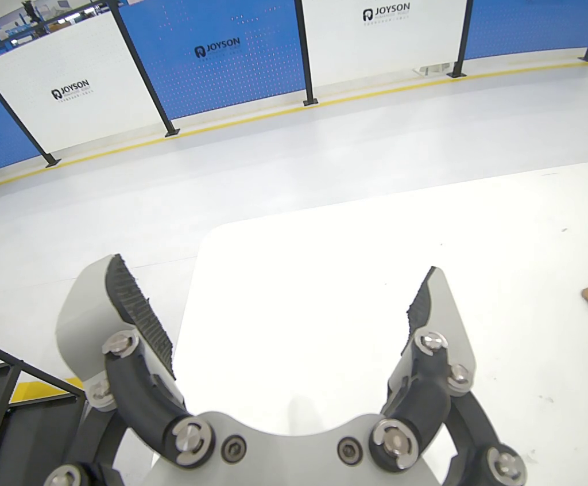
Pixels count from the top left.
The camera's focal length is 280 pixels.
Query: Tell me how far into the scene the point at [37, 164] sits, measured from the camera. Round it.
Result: 281 centimeters
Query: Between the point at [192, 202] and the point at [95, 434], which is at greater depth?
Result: the point at [192, 202]
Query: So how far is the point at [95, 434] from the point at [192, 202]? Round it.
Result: 197 centimeters
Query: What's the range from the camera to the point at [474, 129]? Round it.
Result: 193 centimeters
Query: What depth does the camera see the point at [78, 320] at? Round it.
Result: 8 centimeters
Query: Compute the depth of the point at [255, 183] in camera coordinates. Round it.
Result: 191 centimeters
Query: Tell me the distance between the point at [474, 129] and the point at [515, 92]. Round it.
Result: 78 centimeters
